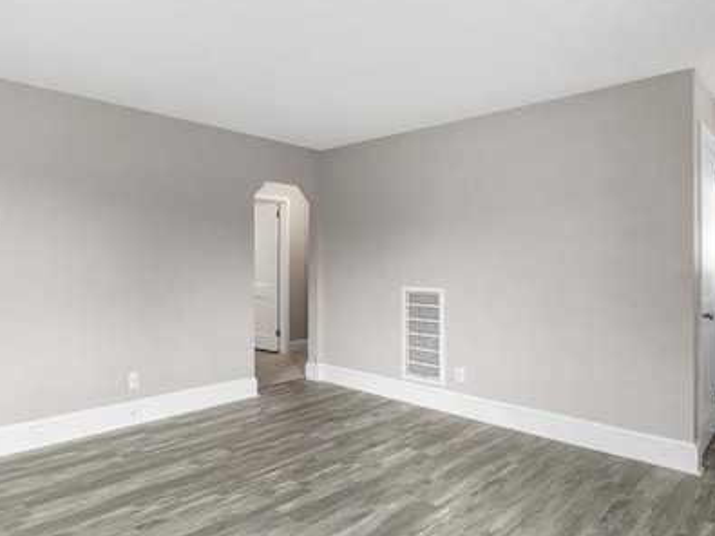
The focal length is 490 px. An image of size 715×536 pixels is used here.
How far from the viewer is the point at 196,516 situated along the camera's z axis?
2528 millimetres

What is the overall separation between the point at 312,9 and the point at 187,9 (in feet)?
2.09

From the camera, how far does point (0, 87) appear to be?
9.96 ft

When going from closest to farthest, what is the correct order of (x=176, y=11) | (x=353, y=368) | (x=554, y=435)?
(x=176, y=11)
(x=554, y=435)
(x=353, y=368)

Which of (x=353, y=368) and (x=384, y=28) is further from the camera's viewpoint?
(x=353, y=368)

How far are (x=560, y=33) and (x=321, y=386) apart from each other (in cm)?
390

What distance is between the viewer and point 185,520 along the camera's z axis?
2488mm

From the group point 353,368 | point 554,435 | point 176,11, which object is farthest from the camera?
point 353,368

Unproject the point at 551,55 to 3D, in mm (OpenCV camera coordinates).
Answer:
(1158, -1326, 3246)

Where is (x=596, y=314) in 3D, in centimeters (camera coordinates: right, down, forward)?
(172, 34, 399)

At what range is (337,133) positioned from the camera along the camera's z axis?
195 inches

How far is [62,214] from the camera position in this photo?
3.39 metres

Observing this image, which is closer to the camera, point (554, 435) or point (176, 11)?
point (176, 11)

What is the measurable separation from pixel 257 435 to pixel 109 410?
4.00ft

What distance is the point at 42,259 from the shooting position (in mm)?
3280

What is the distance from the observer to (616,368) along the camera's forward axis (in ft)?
12.8

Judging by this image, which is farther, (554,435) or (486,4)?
(554,435)

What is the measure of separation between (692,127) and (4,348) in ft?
16.2

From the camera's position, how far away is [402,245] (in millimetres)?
5041

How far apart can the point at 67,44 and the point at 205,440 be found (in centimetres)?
288

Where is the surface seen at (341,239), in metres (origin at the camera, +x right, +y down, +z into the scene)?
(-0.23, -0.32, 5.52)

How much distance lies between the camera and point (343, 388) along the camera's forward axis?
5363 mm

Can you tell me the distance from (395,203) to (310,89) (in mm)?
1765
